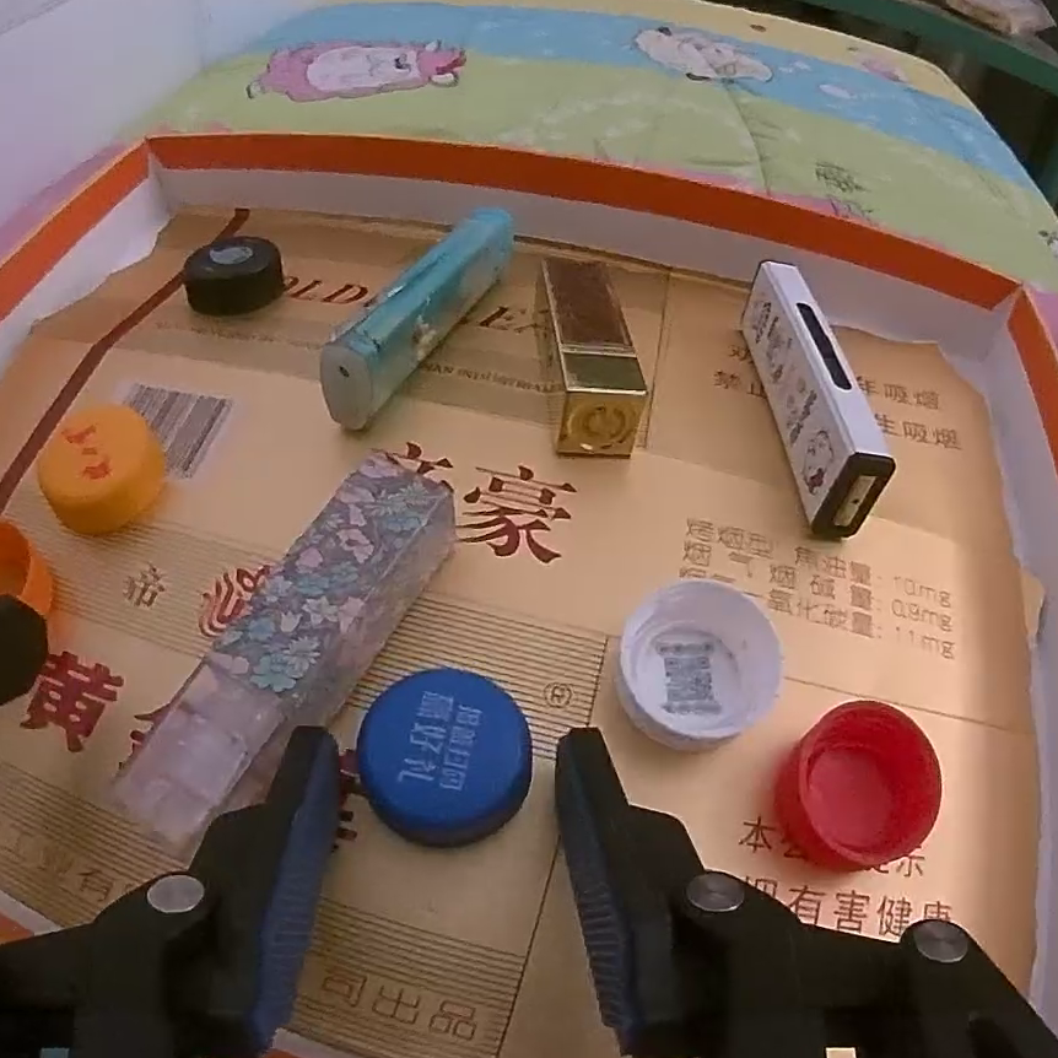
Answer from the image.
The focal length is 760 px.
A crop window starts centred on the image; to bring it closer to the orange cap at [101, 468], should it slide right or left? Left
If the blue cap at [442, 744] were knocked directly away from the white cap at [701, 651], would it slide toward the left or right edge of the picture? Left
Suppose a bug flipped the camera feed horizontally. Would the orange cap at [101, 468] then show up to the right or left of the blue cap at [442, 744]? Right
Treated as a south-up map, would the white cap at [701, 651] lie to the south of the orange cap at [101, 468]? No
